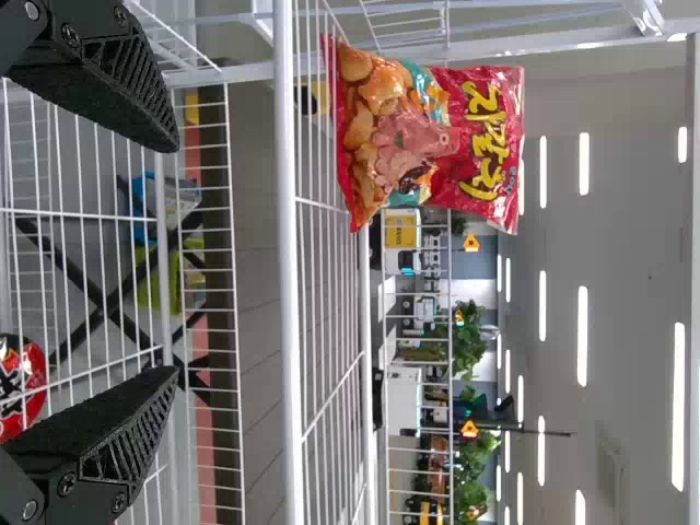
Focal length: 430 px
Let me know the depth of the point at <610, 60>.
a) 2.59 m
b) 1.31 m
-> b
